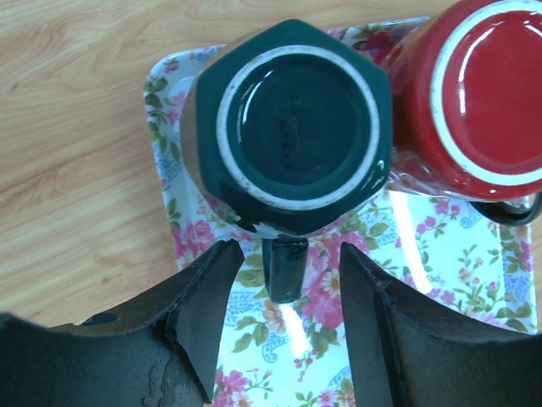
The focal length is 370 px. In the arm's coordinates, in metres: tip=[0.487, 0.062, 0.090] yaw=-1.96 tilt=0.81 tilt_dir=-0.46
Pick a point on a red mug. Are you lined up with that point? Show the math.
Red mug: pixel (491, 69)
Spot straight below the gripper: (275, 225)
Gap right in the image ≈ 0.073 m
Gap up in the image ≈ 0.069 m
Image right, in the arm's axes = (cos(yaw), sin(yaw)) = (cos(-1.96), sin(-1.96)) = (-0.379, -0.925)
Image up, in the arm's axes = (-sin(yaw), cos(yaw)) = (0.925, -0.379)
Move = gap right * image right + gap up * image up = 0.073 * (-0.379, -0.925) + 0.069 * (0.925, -0.379) = (0.036, -0.094) m
Target = tip + move = (0.487, 0.062) + (0.036, -0.094) = (0.523, -0.032) m
Distance to move = sqrt(0.036^2 + (-0.094)^2) = 0.101 m
Lined up (within 0.02 m)? 0.101 >= 0.02, so no
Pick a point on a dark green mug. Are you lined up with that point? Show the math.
Dark green mug: pixel (259, 82)
Spot straight below the gripper: (275, 225)
Gap right in the image ≈ -0.011 m
Gap up in the image ≈ 0.054 m
Image right, in the arm's axes = (cos(yaw), sin(yaw)) = (cos(-1.96), sin(-1.96)) = (-0.379, -0.925)
Image up, in the arm's axes = (-sin(yaw), cos(yaw)) = (0.925, -0.379)
Move = gap right * image right + gap up * image up = -0.011 * (-0.379, -0.925) + 0.054 * (0.925, -0.379) = (0.054, -0.010) m
Target = tip + move = (0.487, 0.062) + (0.054, -0.010) = (0.541, 0.052) m
Distance to move = sqrt(0.054^2 + (-0.010)^2) = 0.055 m
Lined up (within 0.02 m)? 0.055 >= 0.02, so no
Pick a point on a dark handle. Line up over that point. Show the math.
Dark handle: pixel (501, 212)
Spot straight below the gripper: (275, 225)
Gap right in the image ≈ 0.124 m
Gap up in the image ≈ 0.011 m
Image right, in the arm's axes = (cos(yaw), sin(yaw)) = (cos(-1.96), sin(-1.96)) = (-0.379, -0.925)
Image up, in the arm's axes = (-sin(yaw), cos(yaw)) = (0.925, -0.379)
Move = gap right * image right + gap up * image up = 0.124 * (-0.379, -0.925) + 0.011 * (0.925, -0.379) = (-0.037, -0.119) m
Target = tip + move = (0.487, 0.062) + (-0.037, -0.119) = (0.450, -0.057) m
Distance to move = sqrt((-0.037)^2 + (-0.119)^2) = 0.125 m
Lined up before moving (within 0.02 m)? 0.125 >= 0.02, so no
